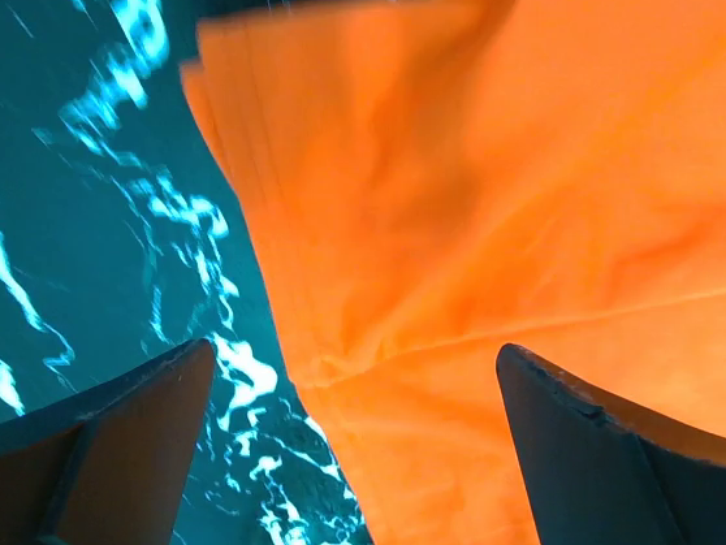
Question: Work out how far the point at (722, 507) is from the camera's viewpoint. Use millimeters.
Answer: around 58 mm

Question: Which has the larger distance to the camera, the point at (406, 465) or the point at (93, 505)?
Answer: the point at (406, 465)

Question: Range to the point at (176, 370) (millimeters)?
Answer: around 119 mm

Question: Is the point at (50, 211) nearer than 300 mm to the camera or not? (Y/N)
Answer: Y

Question: I'd like to know the distance between the point at (73, 431) and the point at (176, 370). Use millimeters.
Answer: around 41 mm

Question: The point at (73, 431) or the point at (673, 11): which one is nearer the camera?
Answer: the point at (73, 431)

Question: Calculate the distance from the point at (93, 505) to the point at (406, 465). Use millimeters.
Answer: around 198 mm

